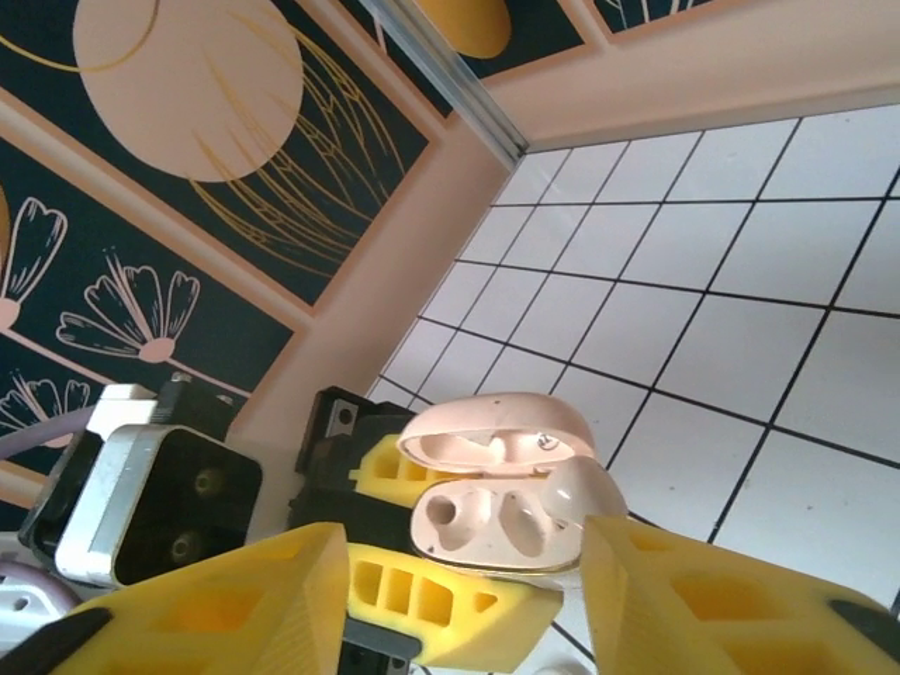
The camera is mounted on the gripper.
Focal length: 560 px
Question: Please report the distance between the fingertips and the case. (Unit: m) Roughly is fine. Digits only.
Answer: 0.04

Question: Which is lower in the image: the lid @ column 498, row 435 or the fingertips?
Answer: the fingertips

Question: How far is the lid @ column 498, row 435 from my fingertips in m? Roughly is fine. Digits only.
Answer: 0.05

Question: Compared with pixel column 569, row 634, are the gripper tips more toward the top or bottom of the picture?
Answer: top

